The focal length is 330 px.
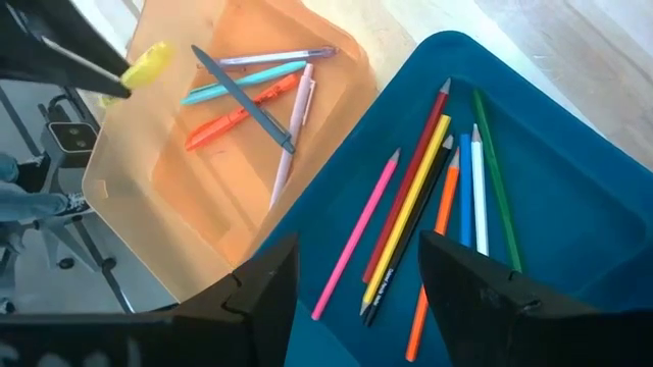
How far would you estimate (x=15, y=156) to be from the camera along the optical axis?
6.549ft

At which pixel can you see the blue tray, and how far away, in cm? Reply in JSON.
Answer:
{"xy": [571, 265], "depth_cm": 22.0}

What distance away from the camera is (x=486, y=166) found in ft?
0.764

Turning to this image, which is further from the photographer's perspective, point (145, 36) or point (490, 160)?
point (145, 36)

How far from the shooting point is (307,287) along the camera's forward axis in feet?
0.998

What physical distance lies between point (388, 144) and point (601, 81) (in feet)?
0.456

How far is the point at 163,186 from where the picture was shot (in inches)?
14.46

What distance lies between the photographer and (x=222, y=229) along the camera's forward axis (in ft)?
1.117

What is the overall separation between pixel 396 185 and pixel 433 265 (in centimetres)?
17.3

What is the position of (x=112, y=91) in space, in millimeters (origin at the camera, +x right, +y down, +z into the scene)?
(-142, -63, 219)

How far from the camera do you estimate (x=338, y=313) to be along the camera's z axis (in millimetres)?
295

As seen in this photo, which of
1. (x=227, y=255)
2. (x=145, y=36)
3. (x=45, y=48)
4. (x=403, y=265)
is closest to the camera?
(x=45, y=48)

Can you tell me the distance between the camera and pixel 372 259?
0.895 feet

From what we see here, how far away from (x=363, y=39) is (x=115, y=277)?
208.4 cm

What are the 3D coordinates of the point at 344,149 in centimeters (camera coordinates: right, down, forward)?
(1.2, -2.4, 21.8)

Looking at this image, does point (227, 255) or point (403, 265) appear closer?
point (403, 265)

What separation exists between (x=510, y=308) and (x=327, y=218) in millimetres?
231

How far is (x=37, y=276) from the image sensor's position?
2.118m
